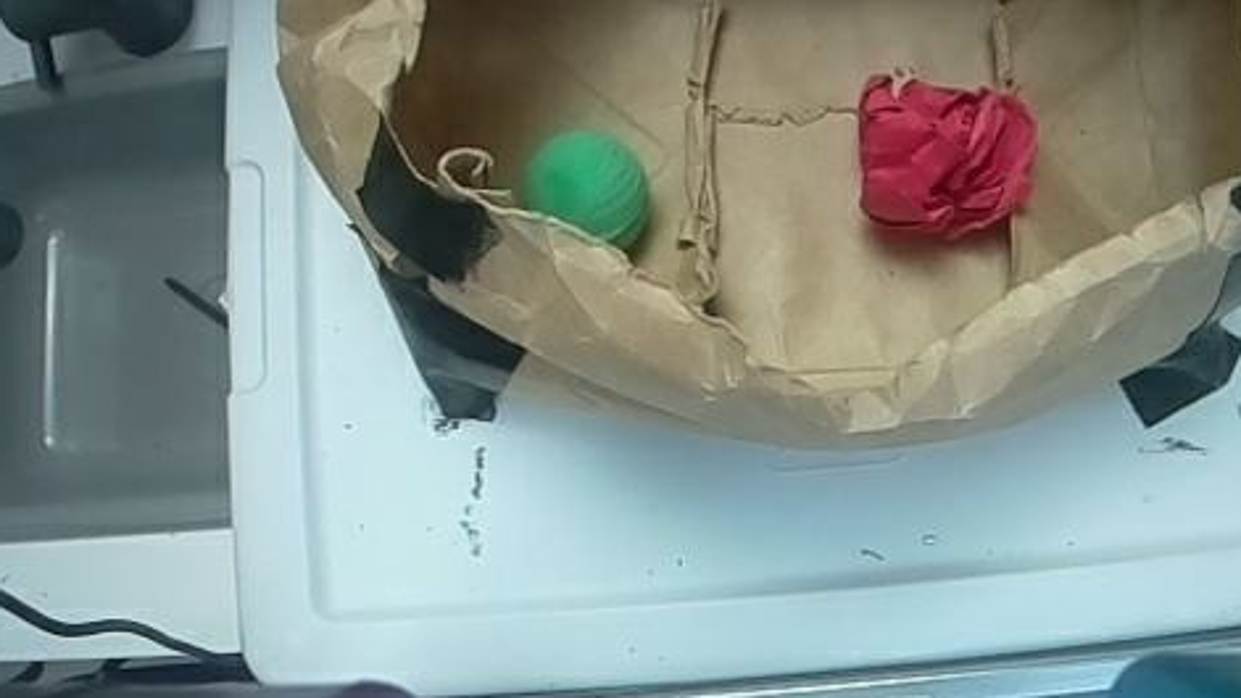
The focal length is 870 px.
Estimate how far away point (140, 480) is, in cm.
30.4
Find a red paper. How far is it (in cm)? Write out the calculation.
Pixel: (944, 156)
Edges: (859, 154), (1035, 169)
Size in the image = √((1035 - 859)² + (169 - 154)²) = 177 px
Actual size ≈ 5.8 cm
Depth = focal length × actual size / size in the image = 870 × 5.8 / 177 = 28.5 cm
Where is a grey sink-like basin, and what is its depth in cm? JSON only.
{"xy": [75, 314], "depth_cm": 31.3}
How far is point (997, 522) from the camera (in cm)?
28.7
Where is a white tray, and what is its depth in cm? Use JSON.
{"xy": [812, 551], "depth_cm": 28.7}
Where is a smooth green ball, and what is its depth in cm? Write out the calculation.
Pixel: (588, 183)
Edges: (532, 155), (650, 207)
Size in the image = √((650 - 532)² + (207 - 155)²) = 129 px
Actual size ≈ 4.3 cm
Depth = focal length × actual size / size in the image = 870 × 4.3 / 129 = 29.0 cm
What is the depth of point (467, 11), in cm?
30.6
